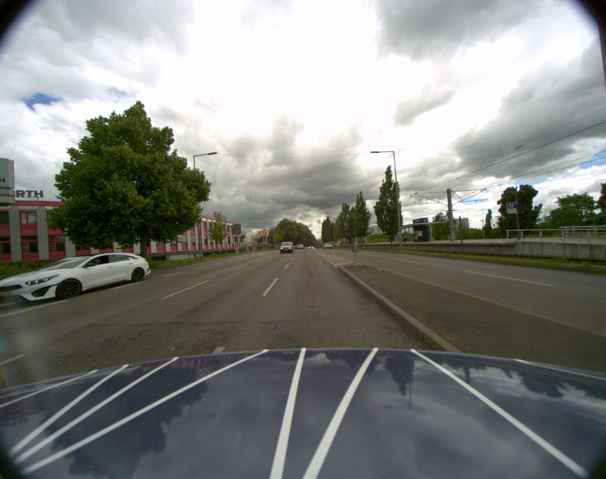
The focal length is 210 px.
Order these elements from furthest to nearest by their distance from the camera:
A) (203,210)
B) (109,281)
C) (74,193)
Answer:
(203,210)
(74,193)
(109,281)

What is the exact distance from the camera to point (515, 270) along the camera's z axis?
31.2ft

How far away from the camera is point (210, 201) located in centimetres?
1887

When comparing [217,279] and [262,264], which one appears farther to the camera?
[262,264]

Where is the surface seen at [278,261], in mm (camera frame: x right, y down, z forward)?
(-2239, 1688, 18597)

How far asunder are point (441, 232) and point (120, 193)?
52.7 m

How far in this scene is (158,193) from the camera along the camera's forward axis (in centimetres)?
1417

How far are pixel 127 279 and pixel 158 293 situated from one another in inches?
101

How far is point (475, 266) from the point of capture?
36.3ft

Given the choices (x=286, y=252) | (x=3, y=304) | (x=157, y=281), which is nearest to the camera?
(x=3, y=304)

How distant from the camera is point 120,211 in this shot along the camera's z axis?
11992 mm

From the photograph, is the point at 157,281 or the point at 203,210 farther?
the point at 203,210

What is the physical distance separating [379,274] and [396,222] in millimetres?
18304

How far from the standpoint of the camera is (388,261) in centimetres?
1511

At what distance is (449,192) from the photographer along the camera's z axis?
25.8 m

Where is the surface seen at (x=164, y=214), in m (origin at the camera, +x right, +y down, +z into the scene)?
(-9.30, -1.83, 14.19)

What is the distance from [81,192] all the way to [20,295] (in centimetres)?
1019

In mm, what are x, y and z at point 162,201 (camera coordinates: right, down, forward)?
(-9563, -2726, 14371)

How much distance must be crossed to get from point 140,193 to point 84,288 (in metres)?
9.27

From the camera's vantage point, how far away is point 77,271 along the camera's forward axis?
23.9 ft

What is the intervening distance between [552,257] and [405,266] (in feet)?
36.6

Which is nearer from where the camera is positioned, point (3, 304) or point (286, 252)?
point (3, 304)

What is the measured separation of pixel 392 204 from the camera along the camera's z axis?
26.1m
